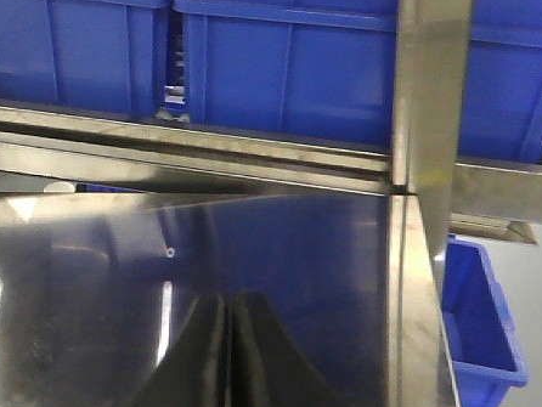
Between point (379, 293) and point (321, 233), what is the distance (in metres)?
0.105

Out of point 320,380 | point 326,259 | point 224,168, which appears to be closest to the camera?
point 320,380

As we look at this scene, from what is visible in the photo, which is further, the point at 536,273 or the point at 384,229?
the point at 536,273

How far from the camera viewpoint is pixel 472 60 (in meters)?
0.688

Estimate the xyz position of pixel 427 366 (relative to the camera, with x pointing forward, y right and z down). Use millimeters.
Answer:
(478, 119, 125)

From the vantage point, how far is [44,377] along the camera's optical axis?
477 millimetres

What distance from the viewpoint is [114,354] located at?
496 millimetres

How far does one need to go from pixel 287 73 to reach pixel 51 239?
33.7cm

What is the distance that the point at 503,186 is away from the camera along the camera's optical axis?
2.376 feet

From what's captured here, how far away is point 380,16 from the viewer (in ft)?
2.195

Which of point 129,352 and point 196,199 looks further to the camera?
point 196,199

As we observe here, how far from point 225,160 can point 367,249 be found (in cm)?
21.3

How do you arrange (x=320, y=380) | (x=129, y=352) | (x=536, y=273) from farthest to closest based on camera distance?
(x=536, y=273) > (x=129, y=352) > (x=320, y=380)

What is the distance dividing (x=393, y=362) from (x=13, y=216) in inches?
18.05

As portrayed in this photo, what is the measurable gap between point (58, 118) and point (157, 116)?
127 mm

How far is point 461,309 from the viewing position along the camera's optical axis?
132.3 centimetres

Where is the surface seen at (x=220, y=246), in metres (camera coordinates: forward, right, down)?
(0.621, -0.052, 0.044)

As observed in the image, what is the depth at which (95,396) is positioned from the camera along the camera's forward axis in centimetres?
46.0

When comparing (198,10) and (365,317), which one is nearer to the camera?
(365,317)

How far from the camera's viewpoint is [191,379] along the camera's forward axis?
84mm

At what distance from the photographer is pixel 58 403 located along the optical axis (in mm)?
455

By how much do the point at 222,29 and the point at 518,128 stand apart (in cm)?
36.6

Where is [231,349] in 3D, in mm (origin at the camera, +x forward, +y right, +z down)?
(103, -7, 25)
